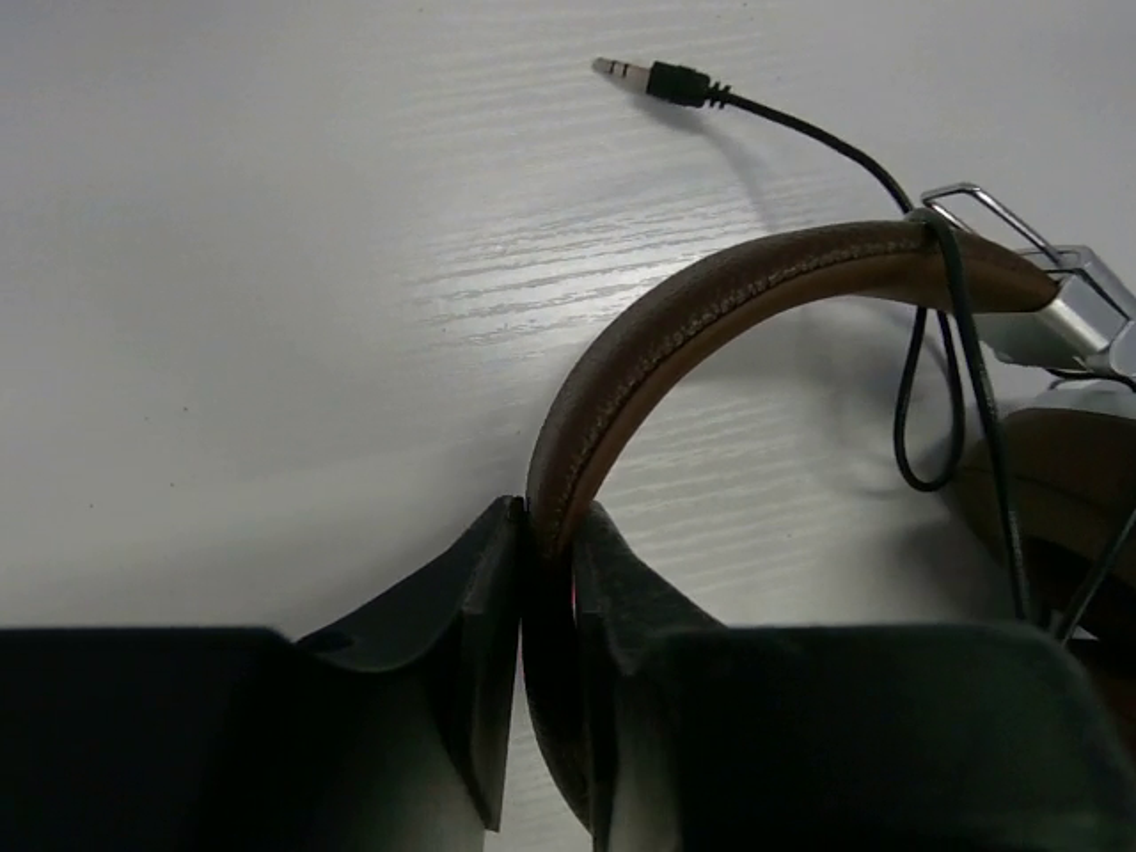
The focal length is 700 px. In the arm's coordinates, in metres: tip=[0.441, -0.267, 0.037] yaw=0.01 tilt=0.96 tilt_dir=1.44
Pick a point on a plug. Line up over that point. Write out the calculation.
Plug: pixel (648, 75)
Spot straight below the gripper: (545, 511)
Gap right in the image ≈ 0.028 m
Gap up in the image ≈ 0.106 m
Image right, in the arm's axes = (cos(yaw), sin(yaw)) = (cos(0.01), sin(0.01)) = (1.000, 0.010)
Image up, in the arm's axes = (-sin(yaw), cos(yaw)) = (-0.010, 1.000)
Move = gap right × image right + gap up × image up = 0.028 × (1.000, 0.010) + 0.106 × (-0.010, 1.000) = (0.027, 0.106) m
New position = tip + move = (0.441, -0.267) + (0.027, 0.106) = (0.468, -0.161) m
Length of the move = √(0.027² + 0.106²) = 0.109 m
Lined up before moving (within 0.02 m)? 0.109 ≥ 0.02, so no
